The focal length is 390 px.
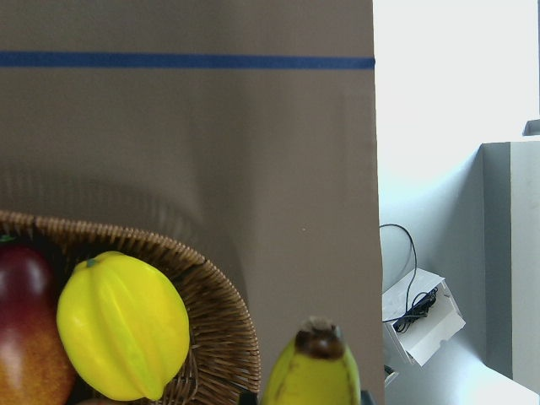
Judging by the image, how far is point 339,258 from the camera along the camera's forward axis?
1.220 feet

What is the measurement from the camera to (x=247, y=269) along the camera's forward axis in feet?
1.11

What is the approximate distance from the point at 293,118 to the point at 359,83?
0.238 ft

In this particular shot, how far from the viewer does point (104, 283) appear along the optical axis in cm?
22.5

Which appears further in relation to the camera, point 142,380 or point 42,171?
point 42,171

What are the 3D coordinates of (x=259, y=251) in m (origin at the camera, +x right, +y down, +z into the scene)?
(-0.009, 0.044, 0.339)

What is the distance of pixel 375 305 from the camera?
39.5cm

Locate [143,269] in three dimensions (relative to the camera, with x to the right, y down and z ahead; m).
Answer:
(-0.080, 0.043, 0.245)

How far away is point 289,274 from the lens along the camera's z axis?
353mm

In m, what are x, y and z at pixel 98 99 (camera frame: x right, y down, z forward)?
(-0.125, -0.074, 0.284)

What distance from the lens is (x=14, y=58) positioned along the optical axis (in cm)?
26.6

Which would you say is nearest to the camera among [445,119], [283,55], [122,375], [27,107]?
[122,375]

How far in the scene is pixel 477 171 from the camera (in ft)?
5.03

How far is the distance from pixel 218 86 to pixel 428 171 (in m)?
1.31

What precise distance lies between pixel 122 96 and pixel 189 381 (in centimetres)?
22.7

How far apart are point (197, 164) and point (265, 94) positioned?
0.08 m

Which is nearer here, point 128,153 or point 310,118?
point 128,153

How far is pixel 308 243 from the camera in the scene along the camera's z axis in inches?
14.04

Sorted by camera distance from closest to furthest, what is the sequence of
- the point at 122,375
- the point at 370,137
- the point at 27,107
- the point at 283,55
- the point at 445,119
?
the point at 122,375 < the point at 27,107 < the point at 283,55 < the point at 370,137 < the point at 445,119

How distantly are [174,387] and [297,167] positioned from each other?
206mm

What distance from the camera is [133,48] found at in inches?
11.31

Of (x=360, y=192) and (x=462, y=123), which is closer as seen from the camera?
(x=360, y=192)

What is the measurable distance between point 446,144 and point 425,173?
14.2cm
